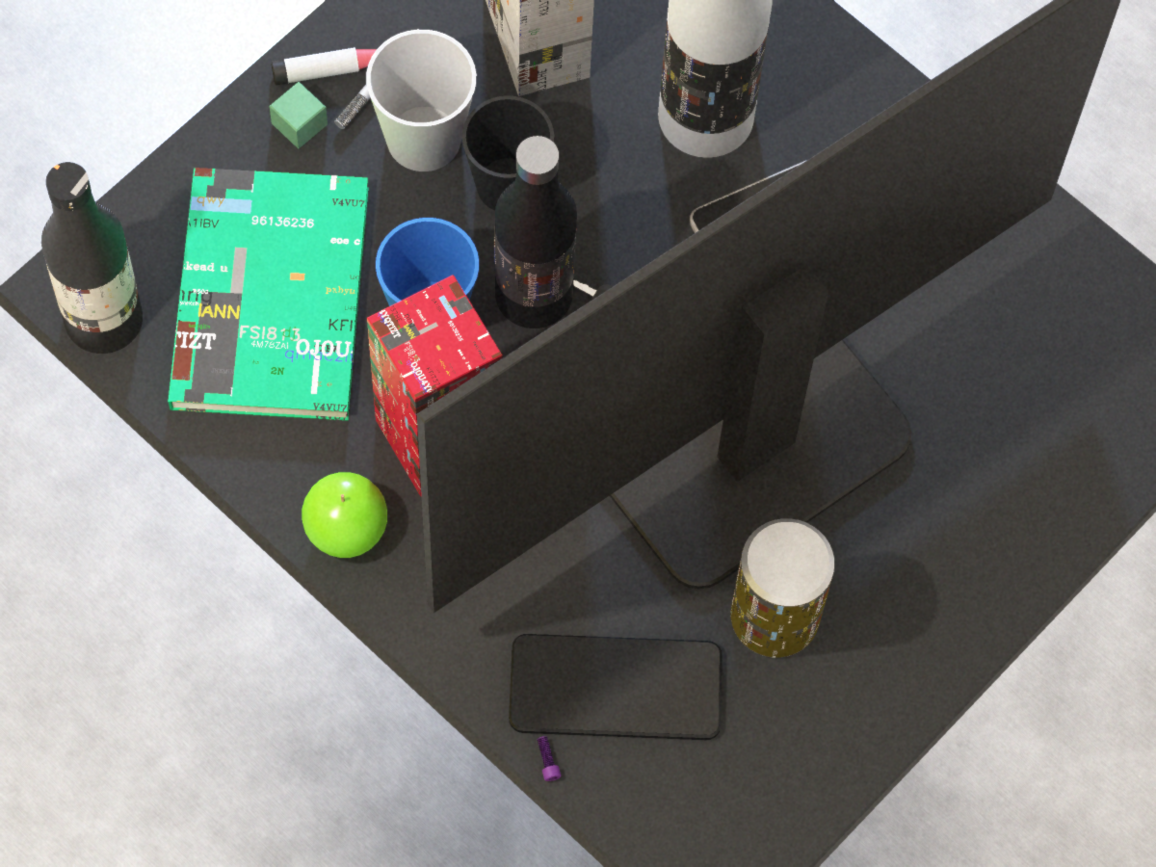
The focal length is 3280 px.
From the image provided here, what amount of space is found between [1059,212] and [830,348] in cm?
22.1

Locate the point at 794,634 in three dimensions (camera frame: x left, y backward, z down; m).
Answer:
(-0.156, -2.365, 0.145)

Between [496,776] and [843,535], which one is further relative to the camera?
[496,776]

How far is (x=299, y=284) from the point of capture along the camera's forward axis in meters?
2.50

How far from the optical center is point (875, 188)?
219.4 centimetres

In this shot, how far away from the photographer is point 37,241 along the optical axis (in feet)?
11.51

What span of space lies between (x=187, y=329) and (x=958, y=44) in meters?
1.39

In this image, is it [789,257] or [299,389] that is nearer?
[789,257]

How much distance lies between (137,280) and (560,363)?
551mm

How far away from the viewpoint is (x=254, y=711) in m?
3.31

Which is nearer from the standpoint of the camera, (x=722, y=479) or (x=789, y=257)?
(x=789, y=257)

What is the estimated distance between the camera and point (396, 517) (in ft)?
8.04

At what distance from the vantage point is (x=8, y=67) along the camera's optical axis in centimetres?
358.8

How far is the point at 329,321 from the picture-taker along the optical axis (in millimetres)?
2490

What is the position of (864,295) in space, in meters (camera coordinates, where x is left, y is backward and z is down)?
(-0.208, -2.374, -0.100)

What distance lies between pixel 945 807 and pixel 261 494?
108.6 centimetres

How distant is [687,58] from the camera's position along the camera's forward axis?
2.44m

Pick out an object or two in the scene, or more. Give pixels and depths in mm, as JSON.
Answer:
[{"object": "box", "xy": [423, 360], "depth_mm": 2294}, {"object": "marker", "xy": [320, 65], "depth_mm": 2574}]
